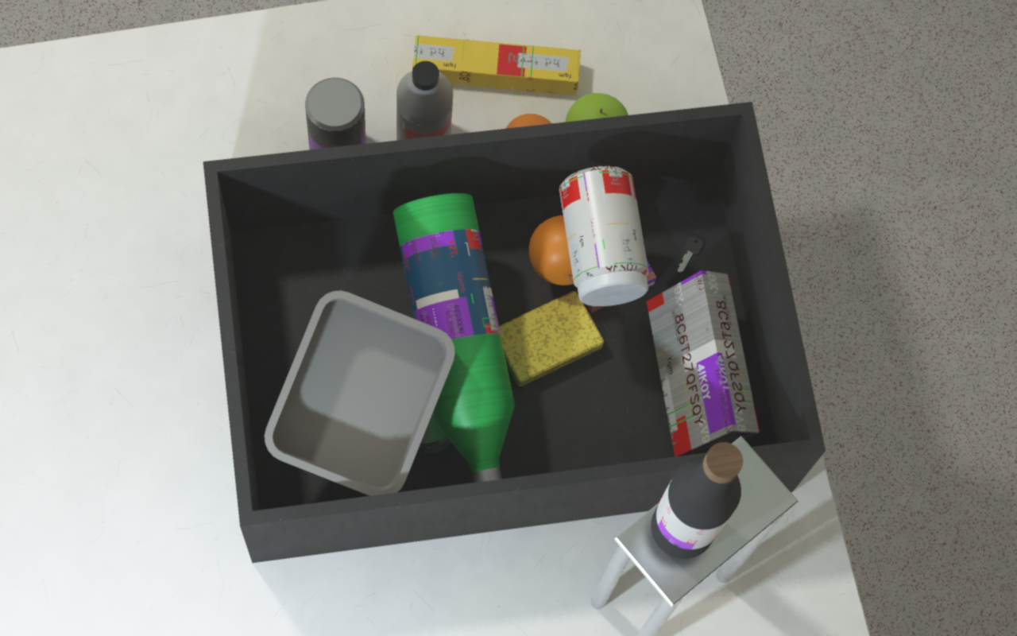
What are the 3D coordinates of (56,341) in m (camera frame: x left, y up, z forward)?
(0.506, -0.026, 2.078)

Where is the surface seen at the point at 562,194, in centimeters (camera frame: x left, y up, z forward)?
(-5.8, 13.4, 201.4)

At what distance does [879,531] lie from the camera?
2720mm

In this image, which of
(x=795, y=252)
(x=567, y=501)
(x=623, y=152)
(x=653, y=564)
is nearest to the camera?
(x=653, y=564)

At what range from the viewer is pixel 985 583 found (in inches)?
106.41

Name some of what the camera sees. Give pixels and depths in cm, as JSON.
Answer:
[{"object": "bottle", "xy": [698, 502], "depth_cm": 155.9}]

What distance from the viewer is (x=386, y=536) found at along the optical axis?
6.495ft

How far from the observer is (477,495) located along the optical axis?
73.67 inches

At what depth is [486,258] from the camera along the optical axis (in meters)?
2.139

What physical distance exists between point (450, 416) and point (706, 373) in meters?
0.285

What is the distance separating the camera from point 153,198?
2143 millimetres

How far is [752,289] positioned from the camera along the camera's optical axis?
6.843 ft

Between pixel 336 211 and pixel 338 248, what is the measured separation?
44 millimetres

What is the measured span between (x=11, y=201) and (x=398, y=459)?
564mm

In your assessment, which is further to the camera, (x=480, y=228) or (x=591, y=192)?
(x=480, y=228)

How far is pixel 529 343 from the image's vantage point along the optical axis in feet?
6.823

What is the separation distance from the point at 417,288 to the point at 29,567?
0.512 metres

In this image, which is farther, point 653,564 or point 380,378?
point 380,378
